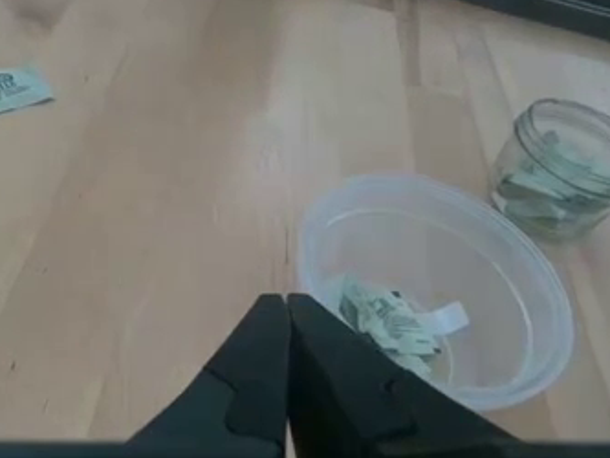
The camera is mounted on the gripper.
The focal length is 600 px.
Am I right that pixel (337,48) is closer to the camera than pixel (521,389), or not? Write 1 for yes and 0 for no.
0
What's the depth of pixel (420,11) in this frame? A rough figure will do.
roughly 0.52 m
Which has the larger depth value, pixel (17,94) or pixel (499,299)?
pixel (17,94)
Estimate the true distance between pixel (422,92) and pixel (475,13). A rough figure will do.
roughly 0.16 m
